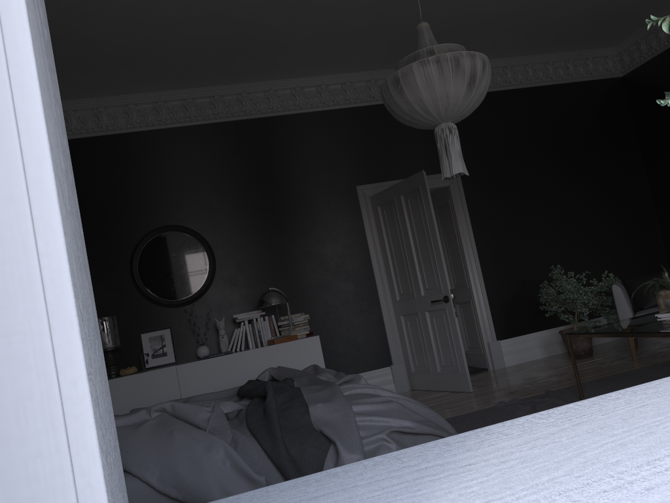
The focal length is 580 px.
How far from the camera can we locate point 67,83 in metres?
5.92

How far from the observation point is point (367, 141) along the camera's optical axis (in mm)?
7184

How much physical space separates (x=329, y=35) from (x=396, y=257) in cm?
255

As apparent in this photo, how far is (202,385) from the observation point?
18.9ft

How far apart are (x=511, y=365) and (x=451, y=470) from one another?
22.8 feet

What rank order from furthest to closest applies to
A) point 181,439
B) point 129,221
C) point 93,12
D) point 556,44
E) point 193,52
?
point 556,44 → point 129,221 → point 193,52 → point 93,12 → point 181,439

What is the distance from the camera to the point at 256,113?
6.88 m

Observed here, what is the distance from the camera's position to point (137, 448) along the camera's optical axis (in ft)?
8.83

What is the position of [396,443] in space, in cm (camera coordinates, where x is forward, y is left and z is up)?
(266, -28, -82)

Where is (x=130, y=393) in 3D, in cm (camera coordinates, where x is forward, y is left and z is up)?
(559, 197, -126)

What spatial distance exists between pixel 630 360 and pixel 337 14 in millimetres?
4575

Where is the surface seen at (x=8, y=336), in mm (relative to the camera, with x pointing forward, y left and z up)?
(437, 246, -55)

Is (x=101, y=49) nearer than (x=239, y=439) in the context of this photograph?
No

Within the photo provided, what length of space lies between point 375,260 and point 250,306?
159 centimetres

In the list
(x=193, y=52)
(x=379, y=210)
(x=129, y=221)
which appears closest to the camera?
(x=193, y=52)

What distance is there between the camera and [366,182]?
7.12m

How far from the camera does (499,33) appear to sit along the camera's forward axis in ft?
22.4

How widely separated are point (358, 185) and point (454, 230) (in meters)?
1.43

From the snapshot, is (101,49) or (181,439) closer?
(181,439)

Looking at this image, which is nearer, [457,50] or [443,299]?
[457,50]

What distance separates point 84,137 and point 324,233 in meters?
2.88

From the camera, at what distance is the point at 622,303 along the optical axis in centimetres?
596

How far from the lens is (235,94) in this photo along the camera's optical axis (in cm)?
682
